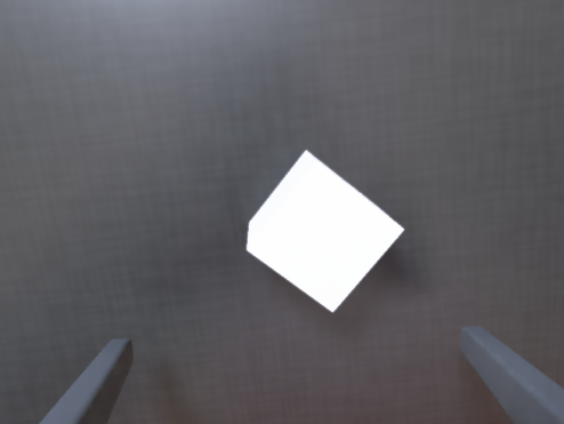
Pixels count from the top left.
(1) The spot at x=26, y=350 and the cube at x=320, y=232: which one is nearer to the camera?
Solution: The cube at x=320, y=232
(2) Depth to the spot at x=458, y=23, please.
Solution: Around 14.5 centimetres
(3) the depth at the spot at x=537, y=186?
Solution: Around 15.7 centimetres
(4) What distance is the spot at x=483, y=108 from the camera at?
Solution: Around 15.1 centimetres
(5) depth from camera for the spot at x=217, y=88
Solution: Around 14.6 centimetres
